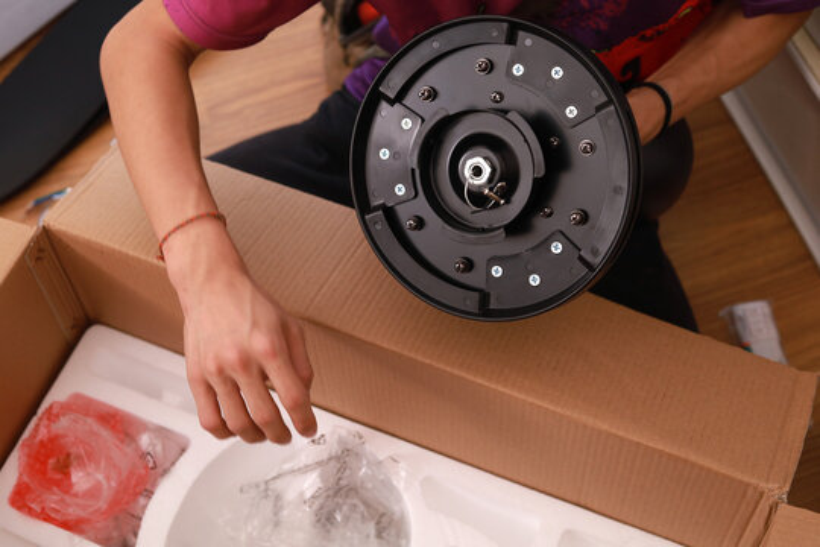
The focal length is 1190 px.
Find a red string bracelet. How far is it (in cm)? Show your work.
Location: (187, 222)
Opposite edges: (158, 246), (217, 211)
Apparent size = √((217 - 158)² + (246 - 211)²) = 69 px
Physical size ≈ 5.8 cm
Distance from the camera = focal length × physical size / apparent size = 1190 × 5.8 / 69 = 100.0 cm
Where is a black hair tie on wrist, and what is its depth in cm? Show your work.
Location: (664, 98)
Opposite edges: (650, 82), (668, 125)
Apparent size = √((668 - 650)² + (125 - 82)²) = 47 px
Physical size ≈ 4.4 cm
Distance from the camera = focal length × physical size / apparent size = 1190 × 4.4 / 47 = 111.4 cm
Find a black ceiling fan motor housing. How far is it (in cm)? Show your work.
Location: (494, 169)
Opposite edges: (463, 20), (527, 315)
Apparent size = √((527 - 463)² + (315 - 20)²) = 302 px
Physical size ≈ 23.4 cm
Distance from the camera = focal length × physical size / apparent size = 1190 × 23.4 / 302 = 92.2 cm
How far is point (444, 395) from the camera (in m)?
1.08
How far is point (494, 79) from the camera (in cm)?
91.7
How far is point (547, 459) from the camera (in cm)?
109.2
